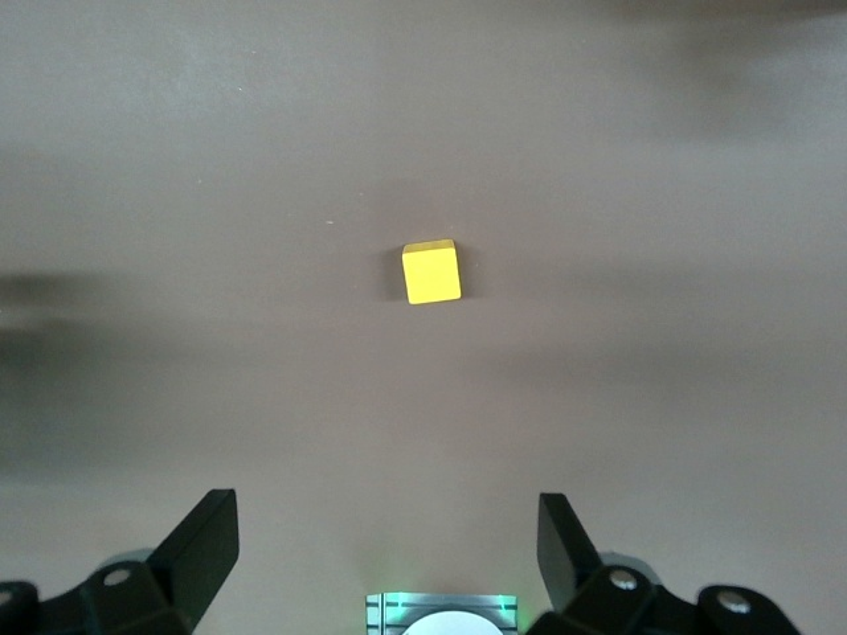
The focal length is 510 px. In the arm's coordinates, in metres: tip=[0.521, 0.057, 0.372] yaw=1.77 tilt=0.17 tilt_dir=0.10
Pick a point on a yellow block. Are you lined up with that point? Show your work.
Yellow block: at (430, 265)
Where the gripper would land: (416, 283)
Error right in the image ≈ 0.014 m
Error up in the image ≈ 0.018 m
Image right, in the arm's axes = (cos(yaw), sin(yaw)) = (cos(1.77), sin(1.77)) = (-0.198, 0.980)
Image up, in the arm's axes = (-sin(yaw), cos(yaw)) = (-0.980, -0.198)
Move = error right × image right + error up × image up = 0.014 × (-0.198, 0.980) + 0.018 × (-0.980, -0.198) = (-0.020, 0.010) m
Target = tip + move = (0.521, 0.057) + (-0.020, 0.010) = (0.501, 0.067) m
Distance to move = √((-0.020)² + 0.010²) = 0.022 m
Lined up (within 0.02 m)? 0.022 ≥ 0.02, so no
